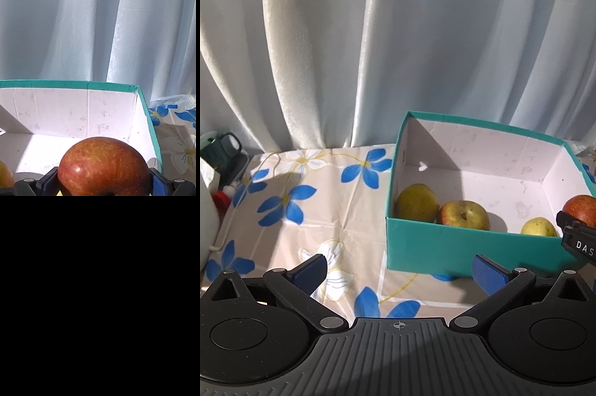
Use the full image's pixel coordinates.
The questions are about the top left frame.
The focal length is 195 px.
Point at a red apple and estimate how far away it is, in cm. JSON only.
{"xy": [104, 174], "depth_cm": 10.6}
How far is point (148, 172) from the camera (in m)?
0.118
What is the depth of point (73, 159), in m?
0.112
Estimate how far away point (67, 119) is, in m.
0.323
